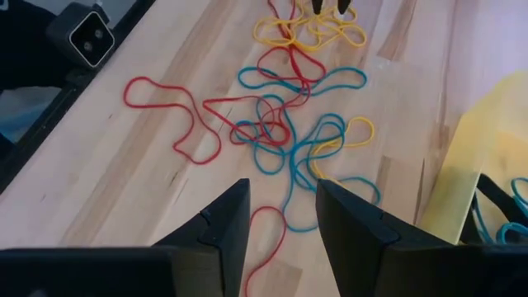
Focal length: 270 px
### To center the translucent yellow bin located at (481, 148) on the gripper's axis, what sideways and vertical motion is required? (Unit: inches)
right by 7.0 and down by 1.0

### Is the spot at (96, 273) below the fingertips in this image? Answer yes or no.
yes

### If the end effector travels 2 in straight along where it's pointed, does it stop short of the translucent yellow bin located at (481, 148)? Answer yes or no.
yes

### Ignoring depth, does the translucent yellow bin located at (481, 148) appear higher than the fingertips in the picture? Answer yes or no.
yes

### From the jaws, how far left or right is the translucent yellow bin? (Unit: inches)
right by 7.0

